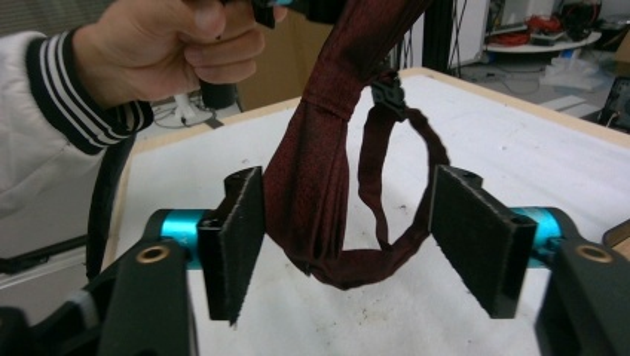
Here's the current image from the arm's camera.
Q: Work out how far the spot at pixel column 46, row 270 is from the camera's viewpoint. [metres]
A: 1.427 metres or so.
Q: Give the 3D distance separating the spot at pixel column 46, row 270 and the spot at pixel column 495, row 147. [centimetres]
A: About 181.6 centimetres, straight-line.
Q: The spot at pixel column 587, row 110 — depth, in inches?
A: That's 55.5 inches.
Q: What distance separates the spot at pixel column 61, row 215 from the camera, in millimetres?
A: The camera is 1669 millimetres from the spot at pixel column 61, row 215.
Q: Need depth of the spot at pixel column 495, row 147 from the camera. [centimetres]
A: That's 36.5 centimetres.
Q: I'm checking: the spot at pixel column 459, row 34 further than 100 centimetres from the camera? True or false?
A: true
